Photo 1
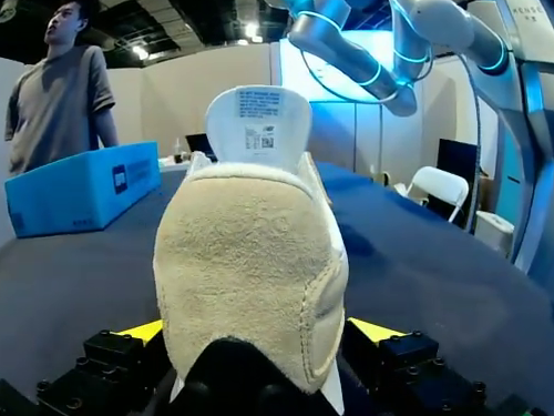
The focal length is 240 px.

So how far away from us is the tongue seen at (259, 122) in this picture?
17.3 centimeters
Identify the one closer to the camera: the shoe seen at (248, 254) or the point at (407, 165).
the shoe seen at (248, 254)
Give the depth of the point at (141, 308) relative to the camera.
16.4 centimeters
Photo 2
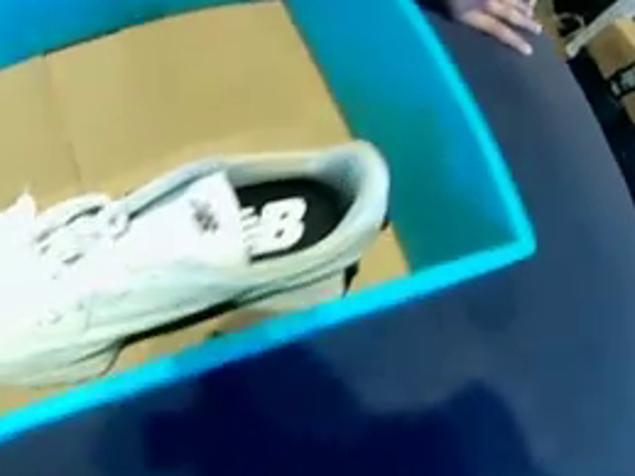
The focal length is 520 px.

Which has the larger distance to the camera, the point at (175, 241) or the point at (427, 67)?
the point at (427, 67)
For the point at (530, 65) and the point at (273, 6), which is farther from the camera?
the point at (530, 65)
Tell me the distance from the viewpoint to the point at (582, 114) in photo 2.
52.4 centimeters
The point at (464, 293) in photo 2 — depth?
40.7 centimeters
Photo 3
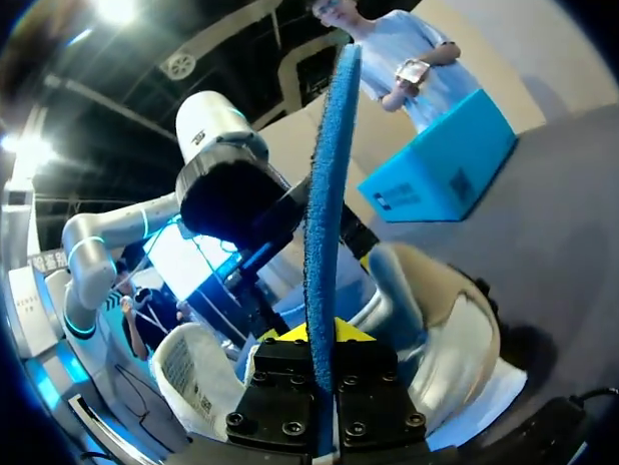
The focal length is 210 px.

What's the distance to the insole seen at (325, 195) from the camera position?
6.7 centimeters
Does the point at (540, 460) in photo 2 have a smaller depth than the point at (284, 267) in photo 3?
yes
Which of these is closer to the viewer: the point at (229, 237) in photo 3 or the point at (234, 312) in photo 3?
the point at (229, 237) in photo 3
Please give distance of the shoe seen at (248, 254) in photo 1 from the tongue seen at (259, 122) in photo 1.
13.4 centimeters
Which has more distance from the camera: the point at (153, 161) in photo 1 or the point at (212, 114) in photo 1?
the point at (153, 161) in photo 1
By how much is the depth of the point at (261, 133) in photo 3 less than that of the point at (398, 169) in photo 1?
40.8 centimeters
